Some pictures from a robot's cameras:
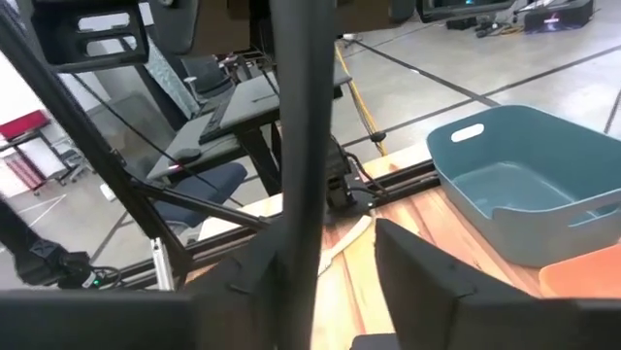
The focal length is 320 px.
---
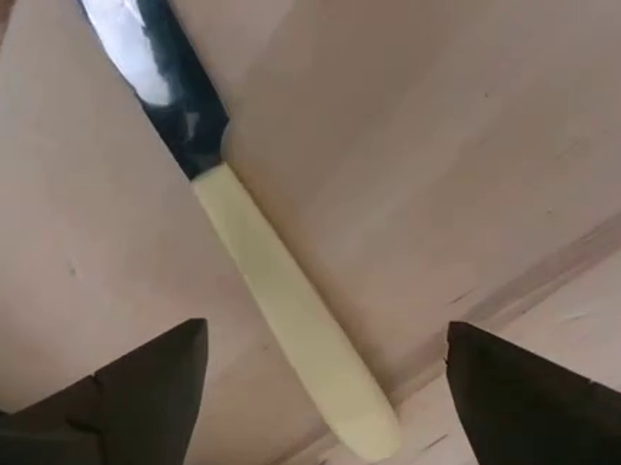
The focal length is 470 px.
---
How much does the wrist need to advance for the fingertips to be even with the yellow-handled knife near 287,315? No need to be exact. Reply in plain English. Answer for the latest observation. Along the tool axis, the yellow-handled knife near 287,315 sits beyond the tool tip by 2 cm.
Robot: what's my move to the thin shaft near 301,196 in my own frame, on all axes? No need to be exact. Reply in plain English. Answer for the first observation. In the tool frame, the thin shaft near 301,196 is offset from the fingertips by 1 cm to the left, 3 cm up and 3 cm back.
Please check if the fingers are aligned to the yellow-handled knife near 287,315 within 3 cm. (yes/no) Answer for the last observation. yes
